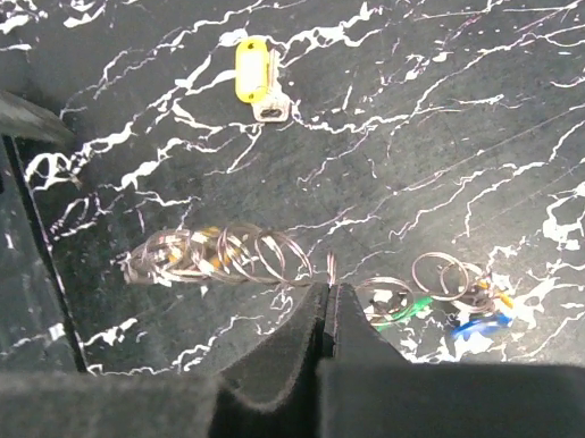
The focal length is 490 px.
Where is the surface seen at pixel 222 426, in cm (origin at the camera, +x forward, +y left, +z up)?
(3.9, 0.5, -1.6)

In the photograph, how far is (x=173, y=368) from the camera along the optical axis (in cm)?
33.2

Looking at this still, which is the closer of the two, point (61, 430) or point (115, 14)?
point (61, 430)

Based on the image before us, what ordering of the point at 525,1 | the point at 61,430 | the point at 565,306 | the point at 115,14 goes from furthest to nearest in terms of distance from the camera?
1. the point at 115,14
2. the point at 525,1
3. the point at 565,306
4. the point at 61,430

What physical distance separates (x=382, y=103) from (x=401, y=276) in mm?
114

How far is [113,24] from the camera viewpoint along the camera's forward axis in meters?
0.393

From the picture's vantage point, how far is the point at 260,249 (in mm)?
329

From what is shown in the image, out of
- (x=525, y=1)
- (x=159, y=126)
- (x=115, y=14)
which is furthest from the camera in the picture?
(x=115, y=14)

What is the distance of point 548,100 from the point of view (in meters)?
0.292

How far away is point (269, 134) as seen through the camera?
34.1cm

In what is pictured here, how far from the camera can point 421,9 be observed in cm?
32.6

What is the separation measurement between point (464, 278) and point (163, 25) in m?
0.282

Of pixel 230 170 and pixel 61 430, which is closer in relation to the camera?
pixel 61 430

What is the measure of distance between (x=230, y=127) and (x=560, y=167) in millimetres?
218

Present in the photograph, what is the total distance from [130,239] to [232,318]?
3.68 inches

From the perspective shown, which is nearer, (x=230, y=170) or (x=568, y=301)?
(x=568, y=301)

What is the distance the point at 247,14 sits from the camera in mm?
362

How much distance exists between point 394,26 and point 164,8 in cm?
17.3

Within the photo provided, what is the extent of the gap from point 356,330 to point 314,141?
9.53 inches

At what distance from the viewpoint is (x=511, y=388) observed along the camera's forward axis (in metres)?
0.031

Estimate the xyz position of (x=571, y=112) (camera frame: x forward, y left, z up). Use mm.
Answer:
(287, -173, 66)

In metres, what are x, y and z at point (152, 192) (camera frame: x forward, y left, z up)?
(0.358, 0.096, 0.018)

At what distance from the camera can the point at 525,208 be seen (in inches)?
11.23
